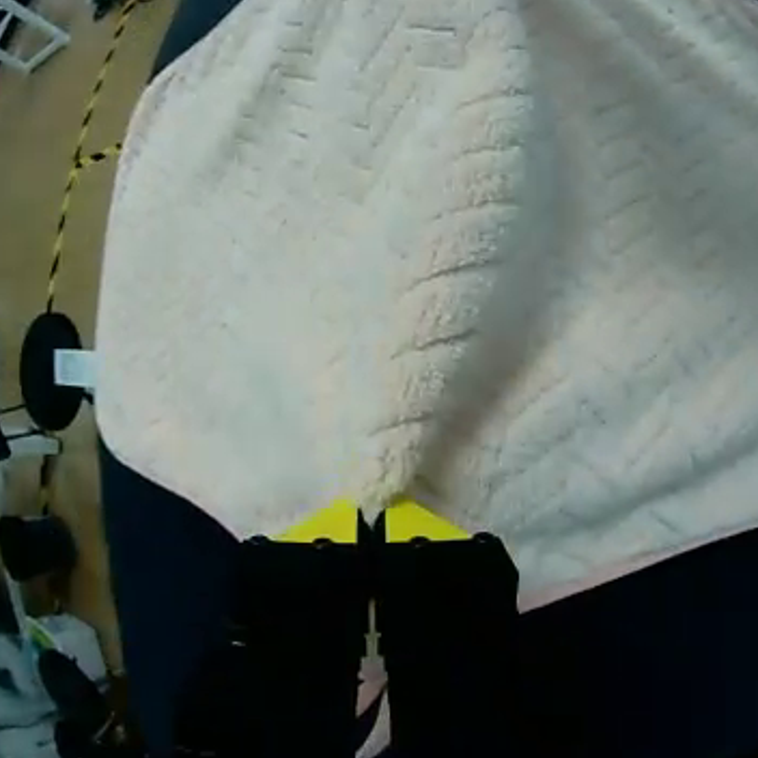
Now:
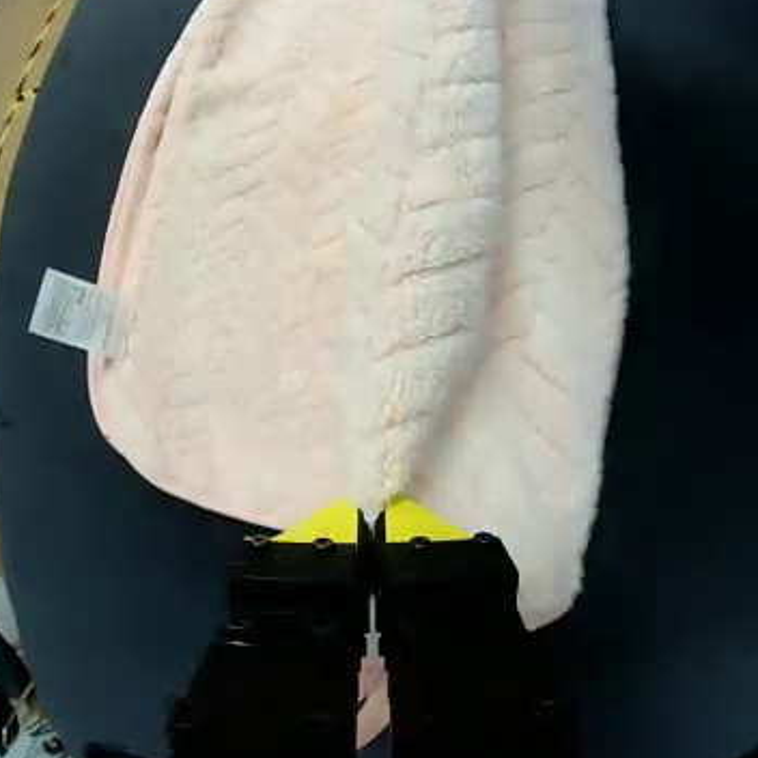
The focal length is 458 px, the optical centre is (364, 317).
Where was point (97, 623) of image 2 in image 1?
[210, 623]
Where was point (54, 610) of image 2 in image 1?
[164, 617]
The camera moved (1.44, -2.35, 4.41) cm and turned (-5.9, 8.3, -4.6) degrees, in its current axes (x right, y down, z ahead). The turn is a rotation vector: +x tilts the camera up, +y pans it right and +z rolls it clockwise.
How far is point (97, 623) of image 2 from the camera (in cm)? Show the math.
Same point in image 1: (210, 623)
Lens distortion: too large to triangulate
Depth by eye ≈ 21.3 cm
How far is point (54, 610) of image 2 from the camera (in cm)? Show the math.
Same point in image 1: (164, 617)
Lens distortion: too large to triangulate
Depth by eye ≈ 22.1 cm
